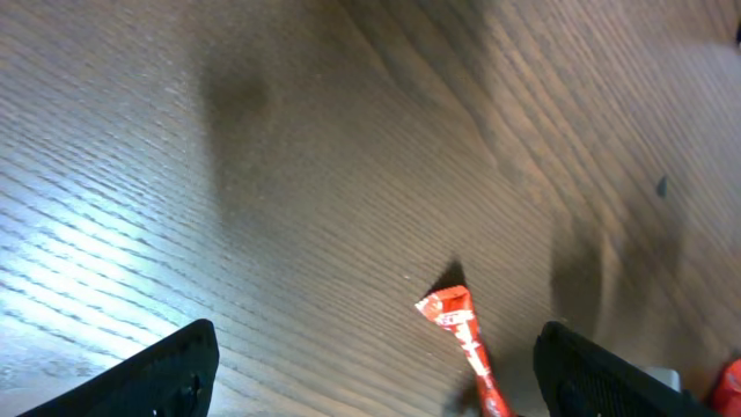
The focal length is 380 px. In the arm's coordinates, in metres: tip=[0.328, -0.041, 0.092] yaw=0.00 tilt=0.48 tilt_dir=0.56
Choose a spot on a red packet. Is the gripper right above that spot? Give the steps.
Red packet: pixel (446, 306)
Spot straight below the gripper: (287, 236)
Error right in the picture ≈ 0.095 m
Error up in the picture ≈ -0.054 m
Picture right, in the arm's axes = (cos(yaw), sin(yaw)) = (cos(0.00), sin(0.00)) = (1.000, 0.000)
Picture up, in the arm's axes = (-sin(yaw), cos(yaw)) = (0.000, 1.000)
Move = error right × picture right + error up × picture up = 0.095 × (1.000, 0.000) + (-0.054) × (0.000, 1.000) = (0.095, -0.054) m
New position = tip + move = (0.328, -0.041) + (0.095, -0.054) = (0.423, -0.095) m
Length of the move = √(0.095² + (-0.054)²) = 0.109 m
Lined up (within 0.02 m)? 0.109 ≥ 0.02, so no
